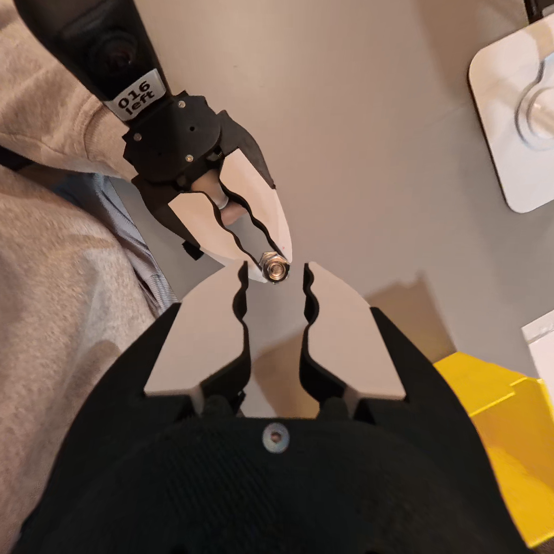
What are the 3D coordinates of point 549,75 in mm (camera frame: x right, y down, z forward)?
(362, -267, 308)

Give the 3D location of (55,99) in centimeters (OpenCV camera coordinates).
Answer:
(-20.0, -16.0, 21.0)

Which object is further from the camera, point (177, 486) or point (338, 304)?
point (338, 304)

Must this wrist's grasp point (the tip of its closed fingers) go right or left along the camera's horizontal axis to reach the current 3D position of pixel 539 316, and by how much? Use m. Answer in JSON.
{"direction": "right", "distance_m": 0.414}

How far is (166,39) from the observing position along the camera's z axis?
27.4cm

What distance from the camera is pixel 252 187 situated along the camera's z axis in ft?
0.56

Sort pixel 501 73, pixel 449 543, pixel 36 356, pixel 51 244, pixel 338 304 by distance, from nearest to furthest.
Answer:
pixel 449 543 → pixel 338 304 → pixel 36 356 → pixel 51 244 → pixel 501 73

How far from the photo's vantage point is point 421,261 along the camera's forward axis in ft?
1.11

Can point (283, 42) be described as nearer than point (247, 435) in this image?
No

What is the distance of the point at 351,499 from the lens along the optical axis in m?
0.04

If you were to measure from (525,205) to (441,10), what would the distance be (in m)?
0.28

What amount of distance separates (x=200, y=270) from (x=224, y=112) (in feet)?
0.63

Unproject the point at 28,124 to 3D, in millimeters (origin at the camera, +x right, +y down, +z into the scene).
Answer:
(-235, -144, 220)

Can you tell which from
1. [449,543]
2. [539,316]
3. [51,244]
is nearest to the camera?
[449,543]

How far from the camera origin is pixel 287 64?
0.948ft

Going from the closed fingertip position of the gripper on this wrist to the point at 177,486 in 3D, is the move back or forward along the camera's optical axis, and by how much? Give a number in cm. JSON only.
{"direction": "back", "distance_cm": 10.2}

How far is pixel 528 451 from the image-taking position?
32.6 cm

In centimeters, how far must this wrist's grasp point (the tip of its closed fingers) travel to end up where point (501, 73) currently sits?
42.9

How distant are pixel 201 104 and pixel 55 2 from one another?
89mm

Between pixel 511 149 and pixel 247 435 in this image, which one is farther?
pixel 511 149

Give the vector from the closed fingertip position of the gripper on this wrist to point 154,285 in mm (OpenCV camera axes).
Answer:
(-194, 21, 223)

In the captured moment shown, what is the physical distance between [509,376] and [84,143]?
52.4cm

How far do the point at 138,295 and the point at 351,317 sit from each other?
1.023 feet

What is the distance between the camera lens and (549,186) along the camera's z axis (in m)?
0.34

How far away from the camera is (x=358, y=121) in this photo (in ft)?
1.00

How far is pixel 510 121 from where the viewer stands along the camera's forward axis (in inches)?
12.50

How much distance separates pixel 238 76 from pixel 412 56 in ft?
0.74
